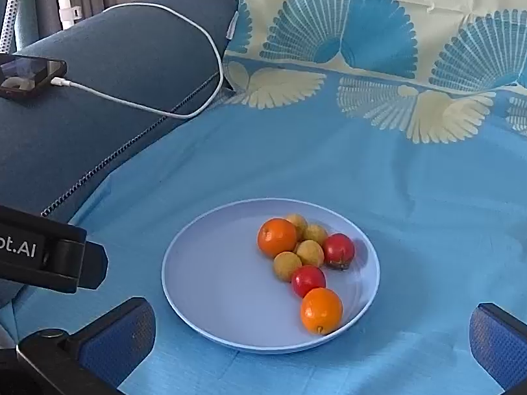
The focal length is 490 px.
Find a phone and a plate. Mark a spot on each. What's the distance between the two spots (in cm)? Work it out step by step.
Phone: pixel (3, 72), depth ≈ 44.1 cm
Plate: pixel (202, 294), depth ≈ 41.9 cm
Difference in the image plane ≈ 32.5 cm
Depth difference = 44.1 - 41.9 = 2.2 cm
Total distance = √(difference in the image plane² + depth difference²) = √(32.5² + 2.2²) = 32.6 cm
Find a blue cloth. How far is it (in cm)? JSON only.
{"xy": [448, 338], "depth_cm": 38.2}
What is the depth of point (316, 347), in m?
0.38
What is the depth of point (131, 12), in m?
0.65
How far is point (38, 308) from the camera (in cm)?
39.9
